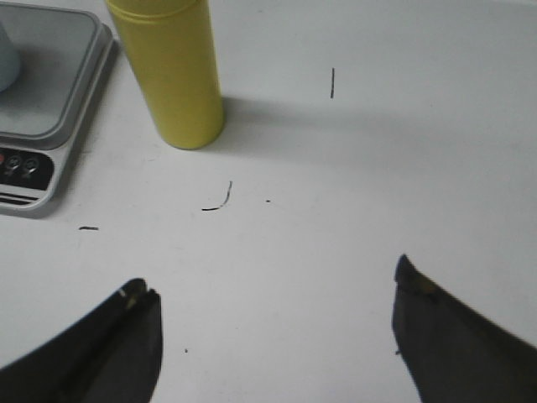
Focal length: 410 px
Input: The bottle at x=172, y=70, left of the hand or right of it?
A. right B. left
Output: B.
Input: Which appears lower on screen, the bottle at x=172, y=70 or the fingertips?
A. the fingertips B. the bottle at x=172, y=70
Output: A.
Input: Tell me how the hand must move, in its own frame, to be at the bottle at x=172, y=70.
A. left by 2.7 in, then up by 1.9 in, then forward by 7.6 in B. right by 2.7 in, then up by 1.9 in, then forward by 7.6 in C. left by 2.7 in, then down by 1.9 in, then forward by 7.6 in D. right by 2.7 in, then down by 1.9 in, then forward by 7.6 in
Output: A.
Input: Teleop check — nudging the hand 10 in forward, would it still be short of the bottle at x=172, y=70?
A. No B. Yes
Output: A.
